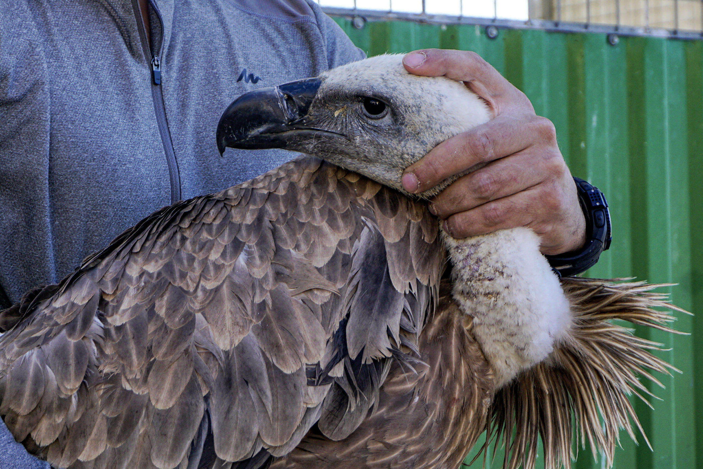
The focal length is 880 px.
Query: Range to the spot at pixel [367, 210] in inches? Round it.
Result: About 18 in.
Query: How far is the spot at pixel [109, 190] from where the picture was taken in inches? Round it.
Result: It's about 21 in away.
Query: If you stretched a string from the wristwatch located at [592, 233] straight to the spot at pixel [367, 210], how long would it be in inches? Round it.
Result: Looks like 6 in.
